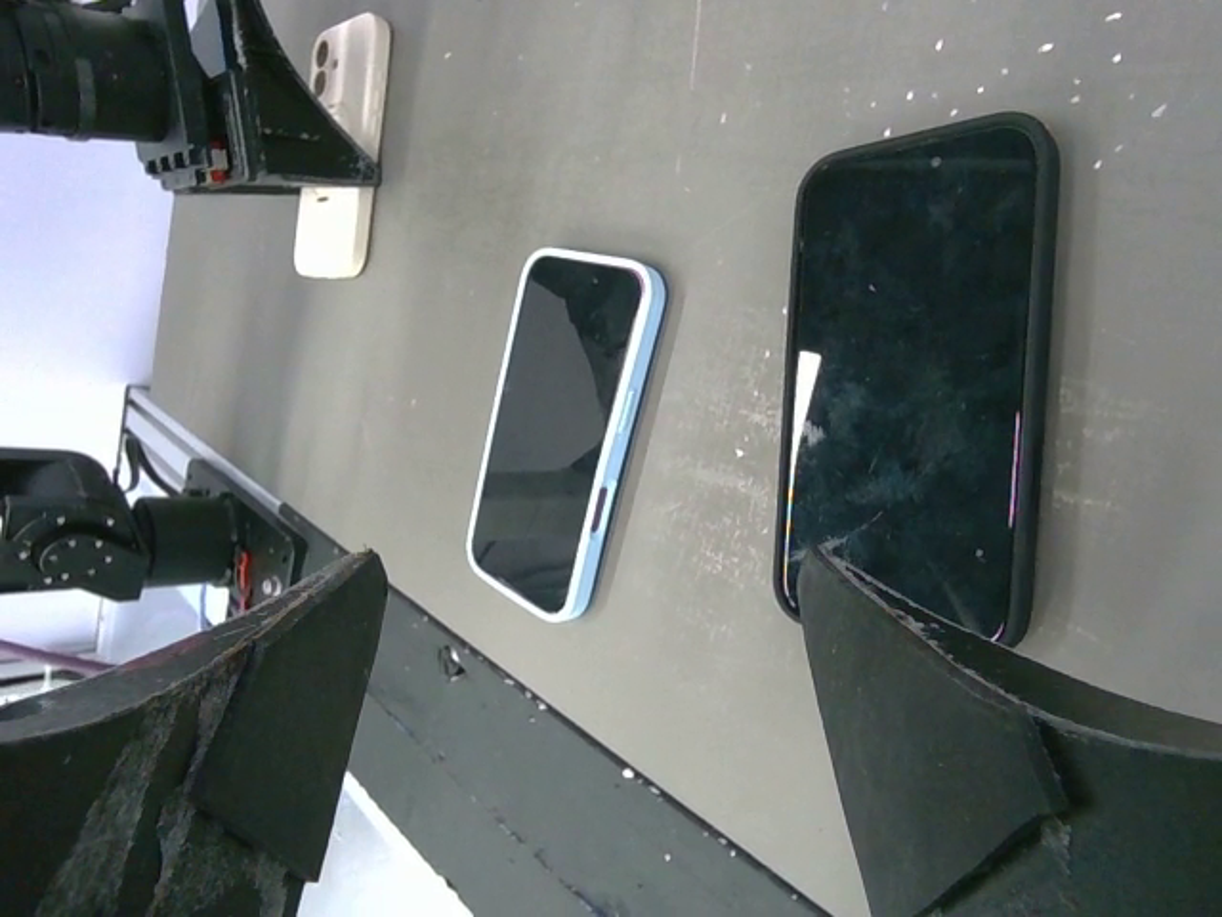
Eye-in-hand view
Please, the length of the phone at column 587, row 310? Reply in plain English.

At its longest, the phone at column 587, row 310 measures roughly 15.1 centimeters.

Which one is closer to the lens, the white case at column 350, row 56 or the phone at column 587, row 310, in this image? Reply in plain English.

From the camera's viewpoint, the closer of the white case at column 350, row 56 and the phone at column 587, row 310 is the phone.

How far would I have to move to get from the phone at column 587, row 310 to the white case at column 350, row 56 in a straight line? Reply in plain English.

Going straight from the phone at column 587, row 310 to the white case at column 350, row 56 covers 26.8 centimeters.

